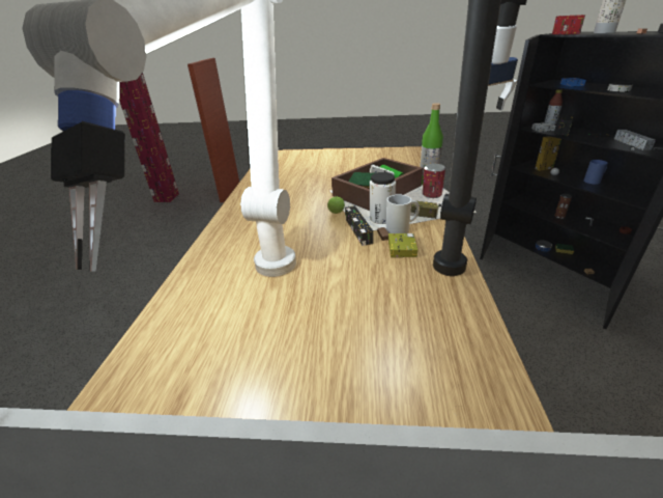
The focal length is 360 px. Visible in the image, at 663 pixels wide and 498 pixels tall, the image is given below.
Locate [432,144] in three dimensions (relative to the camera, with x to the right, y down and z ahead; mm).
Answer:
(377, -388, 1337)

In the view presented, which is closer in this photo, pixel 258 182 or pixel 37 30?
pixel 37 30

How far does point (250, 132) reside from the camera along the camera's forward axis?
83.4cm

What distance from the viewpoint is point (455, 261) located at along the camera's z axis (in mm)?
926

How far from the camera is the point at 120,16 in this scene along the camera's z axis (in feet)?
1.427

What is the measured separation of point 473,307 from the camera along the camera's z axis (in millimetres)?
830

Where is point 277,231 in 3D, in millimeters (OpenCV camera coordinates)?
(-141, -44, 927)

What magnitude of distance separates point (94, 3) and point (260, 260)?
65.4cm

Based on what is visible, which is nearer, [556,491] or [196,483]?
[556,491]

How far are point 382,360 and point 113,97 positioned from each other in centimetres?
61.7

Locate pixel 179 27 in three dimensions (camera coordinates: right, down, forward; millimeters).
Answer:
(-230, -335, 543)

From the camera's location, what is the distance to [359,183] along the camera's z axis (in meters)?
1.328

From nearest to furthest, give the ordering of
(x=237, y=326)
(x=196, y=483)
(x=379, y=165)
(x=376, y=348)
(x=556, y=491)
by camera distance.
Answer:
(x=556, y=491), (x=196, y=483), (x=376, y=348), (x=237, y=326), (x=379, y=165)

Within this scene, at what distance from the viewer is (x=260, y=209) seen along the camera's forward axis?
87.3cm

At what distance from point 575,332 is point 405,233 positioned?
1.136m

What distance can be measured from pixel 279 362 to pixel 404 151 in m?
1.378

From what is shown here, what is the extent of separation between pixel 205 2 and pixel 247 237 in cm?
68.4

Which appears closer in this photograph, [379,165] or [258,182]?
[258,182]

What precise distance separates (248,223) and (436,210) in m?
0.637

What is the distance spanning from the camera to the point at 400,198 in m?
1.123

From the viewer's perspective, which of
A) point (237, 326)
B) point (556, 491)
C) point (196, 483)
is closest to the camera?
point (556, 491)

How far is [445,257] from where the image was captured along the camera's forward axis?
0.927m

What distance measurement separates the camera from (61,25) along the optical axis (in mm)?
403
